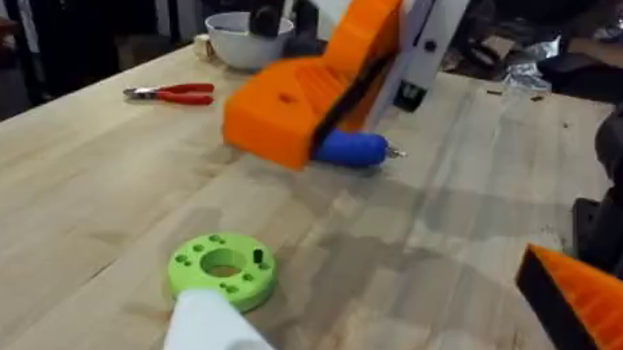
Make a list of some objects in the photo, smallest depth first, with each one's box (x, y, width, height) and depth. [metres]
green plastic ring: [168, 233, 108, 81]; 0.416 m
red handled pliers: [124, 83, 90, 22]; 0.733 m
white bowl: [205, 12, 88, 59]; 0.784 m

